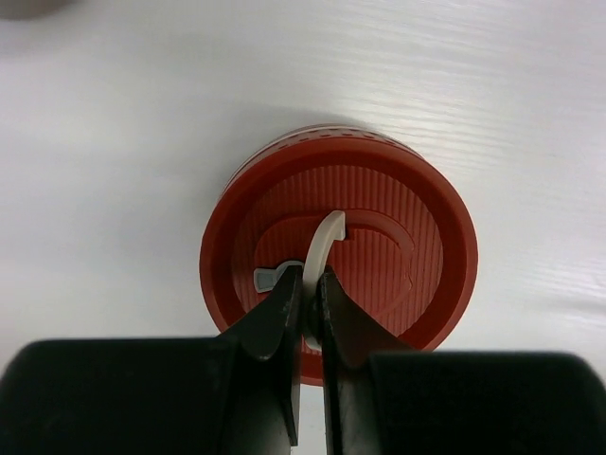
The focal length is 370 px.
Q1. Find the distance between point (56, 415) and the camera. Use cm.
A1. Point (56, 415) sits about 3.1 cm away.

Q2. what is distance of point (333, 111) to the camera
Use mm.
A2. That's 186 mm.

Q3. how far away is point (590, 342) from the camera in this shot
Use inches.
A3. Somewhere near 9.5 in.

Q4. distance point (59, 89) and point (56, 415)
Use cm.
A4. ~19.8 cm

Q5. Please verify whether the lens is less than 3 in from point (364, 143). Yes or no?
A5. no

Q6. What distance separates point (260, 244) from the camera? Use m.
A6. Roughly 0.146 m from the viewpoint.

